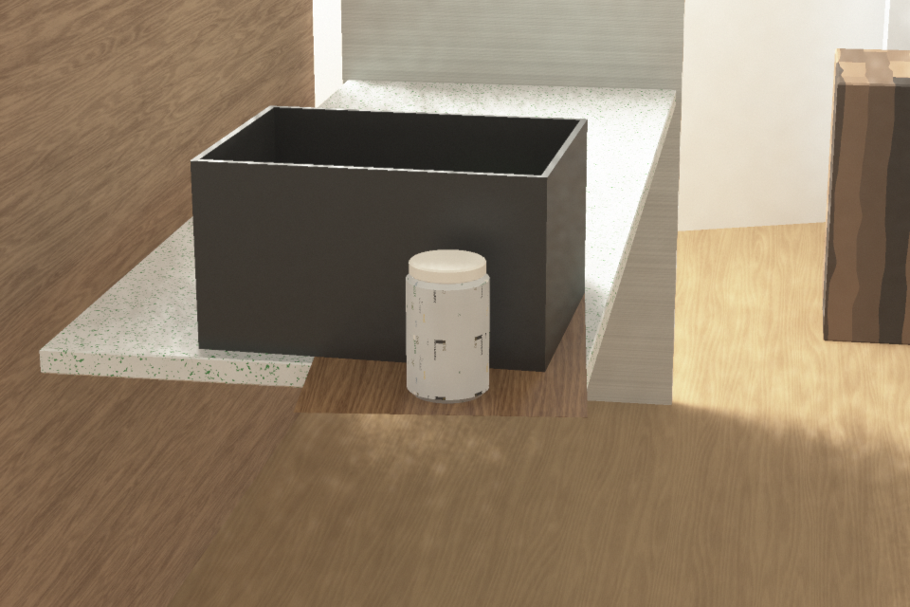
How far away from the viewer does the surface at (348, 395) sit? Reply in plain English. The z-distance from the camera to the surface at (348, 395) is 2.11 m.
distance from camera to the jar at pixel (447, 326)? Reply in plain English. Looking through the camera, the jar at pixel (447, 326) is about 2.05 m away.
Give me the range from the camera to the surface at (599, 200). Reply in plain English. From the viewpoint of this photo, the surface at (599, 200) is 2.89 m away.
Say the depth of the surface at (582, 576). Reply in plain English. The surface at (582, 576) has a depth from the camera of 3.12 m.
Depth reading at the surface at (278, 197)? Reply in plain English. The surface at (278, 197) has a depth from the camera of 2.18 m.
